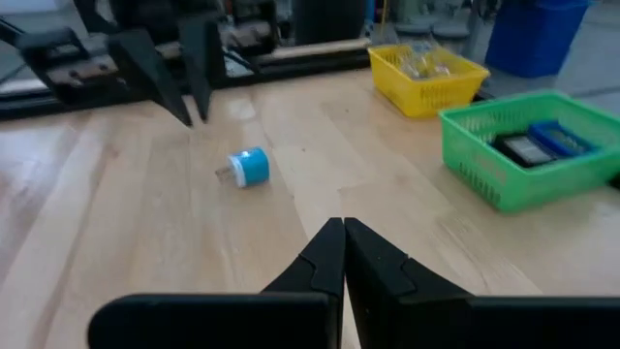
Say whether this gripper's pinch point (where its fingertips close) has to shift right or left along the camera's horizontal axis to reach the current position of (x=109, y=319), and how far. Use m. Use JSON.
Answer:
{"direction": "left", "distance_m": 0.034}

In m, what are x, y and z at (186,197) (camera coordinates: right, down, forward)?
(-0.124, 0.019, 0.313)

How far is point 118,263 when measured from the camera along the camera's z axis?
0.251 metres

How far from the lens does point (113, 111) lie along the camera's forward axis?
1.558 ft

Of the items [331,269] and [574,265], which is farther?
[574,265]

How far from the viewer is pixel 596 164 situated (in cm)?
26.4

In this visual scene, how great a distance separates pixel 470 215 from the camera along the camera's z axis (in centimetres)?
28.2

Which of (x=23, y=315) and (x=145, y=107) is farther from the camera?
(x=145, y=107)

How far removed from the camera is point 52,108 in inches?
18.27

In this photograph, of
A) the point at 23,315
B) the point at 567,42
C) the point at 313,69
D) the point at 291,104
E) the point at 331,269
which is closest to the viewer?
the point at 331,269

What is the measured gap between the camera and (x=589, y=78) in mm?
2533

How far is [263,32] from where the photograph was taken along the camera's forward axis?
27.2 cm

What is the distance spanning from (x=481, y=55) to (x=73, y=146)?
131.85 inches

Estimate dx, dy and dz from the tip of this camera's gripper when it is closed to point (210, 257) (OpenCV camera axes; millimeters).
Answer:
(-92, 46, 145)

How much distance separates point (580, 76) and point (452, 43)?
305.1 centimetres

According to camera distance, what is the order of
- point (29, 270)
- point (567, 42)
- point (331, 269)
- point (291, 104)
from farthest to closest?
point (567, 42)
point (291, 104)
point (29, 270)
point (331, 269)

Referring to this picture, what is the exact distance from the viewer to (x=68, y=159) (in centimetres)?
37.3

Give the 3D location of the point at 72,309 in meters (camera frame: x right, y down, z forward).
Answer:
(-0.168, 0.093, 0.220)

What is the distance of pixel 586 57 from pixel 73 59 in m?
3.918

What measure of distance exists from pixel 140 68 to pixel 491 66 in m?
3.232

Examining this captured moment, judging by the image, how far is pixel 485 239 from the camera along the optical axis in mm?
259

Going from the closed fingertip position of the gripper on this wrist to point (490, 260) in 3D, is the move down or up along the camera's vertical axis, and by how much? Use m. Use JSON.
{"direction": "down", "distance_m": 0.045}

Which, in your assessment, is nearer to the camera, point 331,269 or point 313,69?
point 331,269

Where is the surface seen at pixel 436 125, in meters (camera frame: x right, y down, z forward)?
(0.163, -0.068, 0.411)

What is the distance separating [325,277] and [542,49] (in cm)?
311.4

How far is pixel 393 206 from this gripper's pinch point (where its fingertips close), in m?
0.196

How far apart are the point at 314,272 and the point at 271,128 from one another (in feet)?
1.202
